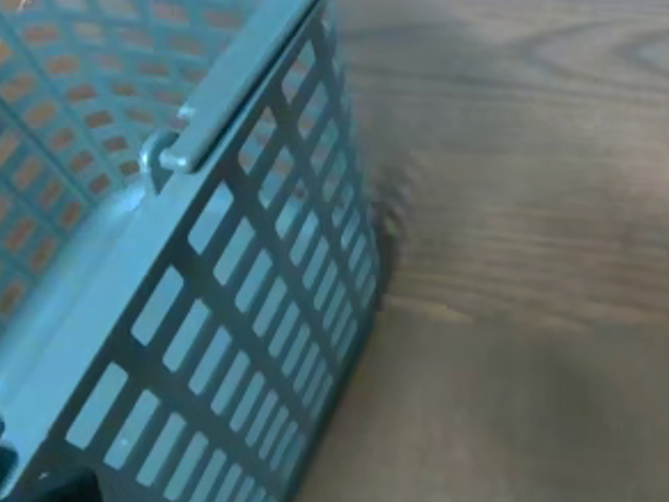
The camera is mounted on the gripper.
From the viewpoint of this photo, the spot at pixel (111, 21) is 44.8 cm away.
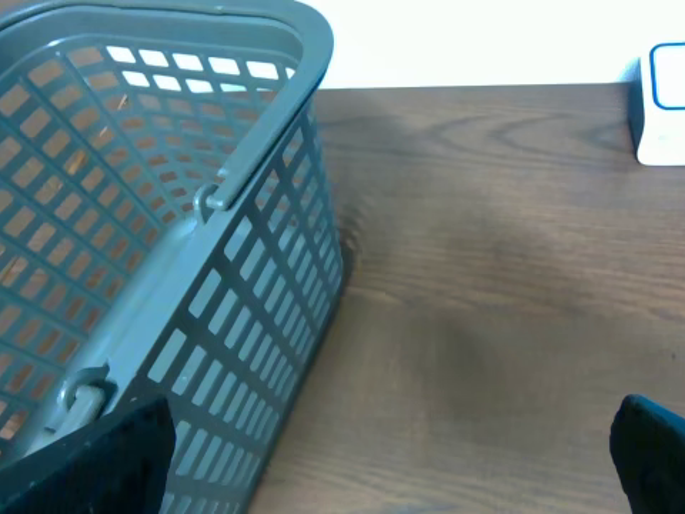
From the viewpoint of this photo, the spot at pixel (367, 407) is 43.7 cm away.
